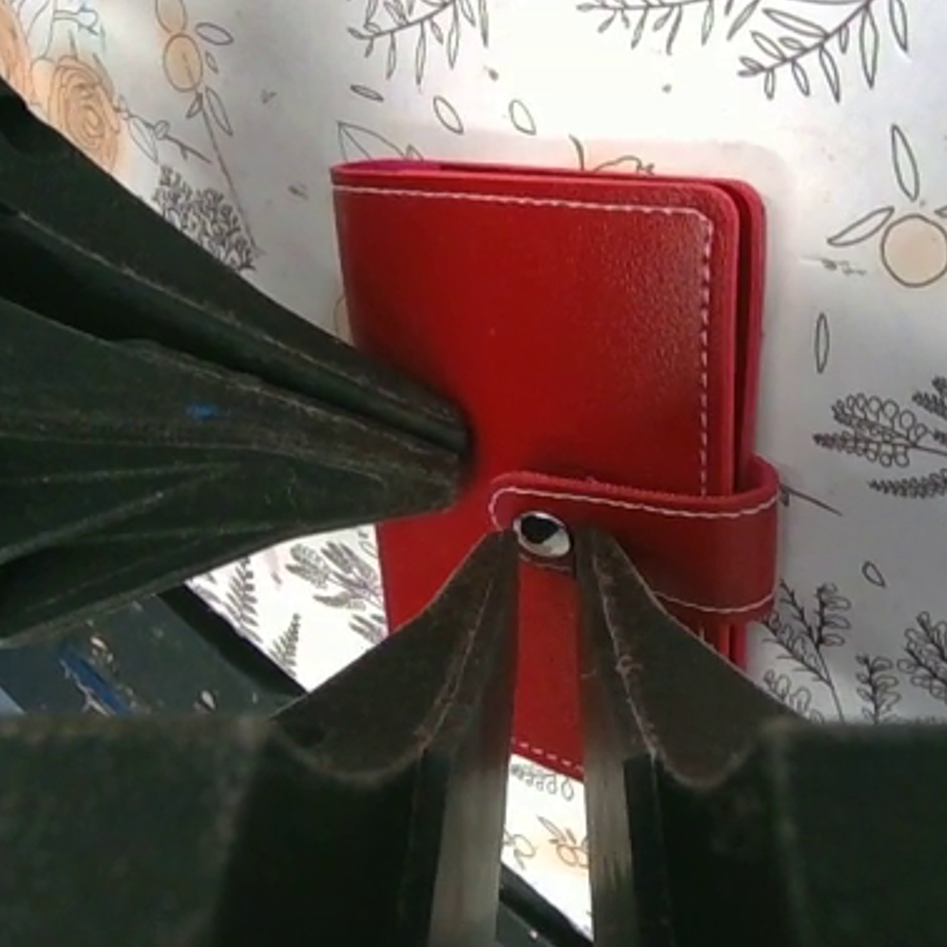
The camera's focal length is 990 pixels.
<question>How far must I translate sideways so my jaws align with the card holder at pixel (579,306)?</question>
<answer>Right by 0.2 in.</answer>
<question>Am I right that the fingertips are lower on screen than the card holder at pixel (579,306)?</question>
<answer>Yes.</answer>
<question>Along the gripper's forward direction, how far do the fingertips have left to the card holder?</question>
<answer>~1.0 in.</answer>
